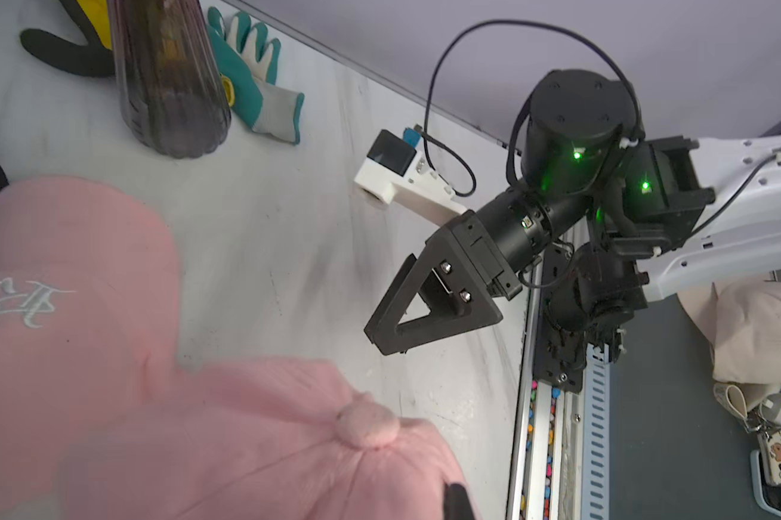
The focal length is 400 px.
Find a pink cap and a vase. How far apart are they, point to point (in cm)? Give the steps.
Pink cap: pixel (35, 353), depth: about 28.1 cm
Vase: pixel (174, 102), depth: about 39.6 cm
Offset in the image plane: about 21.4 cm
Depth offset = 39.6 - 28.1 = 11.5 cm
Distance = sqrt(offset in the image plane^2 + depth offset^2) = sqrt(21.4^2 + 11.5^2) = 24.3 cm
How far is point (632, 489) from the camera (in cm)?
50.3
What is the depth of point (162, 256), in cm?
39.4
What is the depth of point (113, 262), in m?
0.35
